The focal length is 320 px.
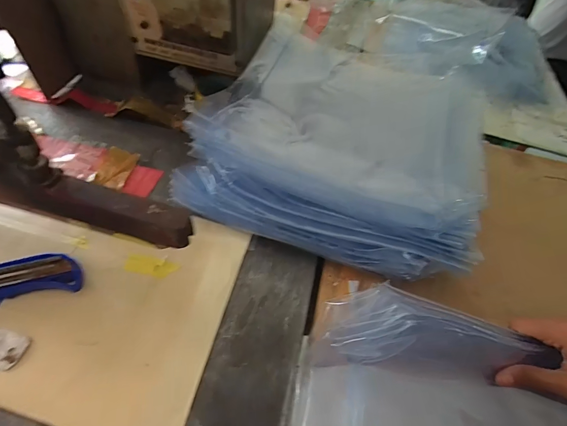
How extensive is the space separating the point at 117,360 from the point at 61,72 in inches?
17.05

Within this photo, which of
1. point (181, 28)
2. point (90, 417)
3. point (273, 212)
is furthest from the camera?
point (181, 28)

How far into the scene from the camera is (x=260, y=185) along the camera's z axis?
14.02 inches

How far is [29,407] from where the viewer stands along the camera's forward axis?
250 mm

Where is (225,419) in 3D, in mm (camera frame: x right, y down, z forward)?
(-47, 168, 265)

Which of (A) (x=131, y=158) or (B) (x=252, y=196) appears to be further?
(A) (x=131, y=158)

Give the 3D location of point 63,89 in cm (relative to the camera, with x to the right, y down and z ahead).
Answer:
(-33.0, -18.6, 49.1)

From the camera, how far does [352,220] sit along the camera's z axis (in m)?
0.35

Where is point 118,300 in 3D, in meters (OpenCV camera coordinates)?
(-0.157, 0.083, 0.308)

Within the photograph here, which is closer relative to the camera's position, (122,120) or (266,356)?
(266,356)

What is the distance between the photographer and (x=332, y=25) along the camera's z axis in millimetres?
760

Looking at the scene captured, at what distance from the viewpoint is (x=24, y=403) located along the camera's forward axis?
0.25 m

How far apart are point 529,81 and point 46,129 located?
895mm

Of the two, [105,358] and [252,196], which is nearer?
[105,358]

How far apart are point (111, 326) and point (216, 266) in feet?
0.36

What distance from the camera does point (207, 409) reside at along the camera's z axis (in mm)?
267

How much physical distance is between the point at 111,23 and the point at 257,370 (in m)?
0.48

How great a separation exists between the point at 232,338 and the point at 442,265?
0.22 meters

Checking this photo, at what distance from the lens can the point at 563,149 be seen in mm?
641

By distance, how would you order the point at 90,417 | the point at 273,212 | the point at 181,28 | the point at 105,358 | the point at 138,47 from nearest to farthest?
1. the point at 90,417
2. the point at 105,358
3. the point at 273,212
4. the point at 181,28
5. the point at 138,47

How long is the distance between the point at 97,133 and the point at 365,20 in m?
0.67

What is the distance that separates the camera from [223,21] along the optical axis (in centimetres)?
38.0

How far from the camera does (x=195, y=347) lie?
292 mm
